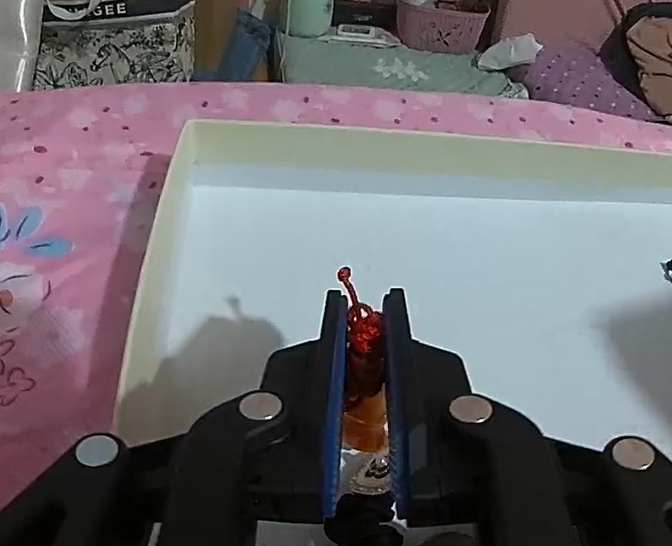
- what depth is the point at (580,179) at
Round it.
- approximately 23 cm
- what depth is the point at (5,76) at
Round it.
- approximately 45 cm
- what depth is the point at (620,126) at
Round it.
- approximately 27 cm
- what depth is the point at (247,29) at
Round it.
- approximately 102 cm
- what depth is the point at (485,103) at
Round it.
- approximately 27 cm
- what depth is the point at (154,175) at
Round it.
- approximately 22 cm
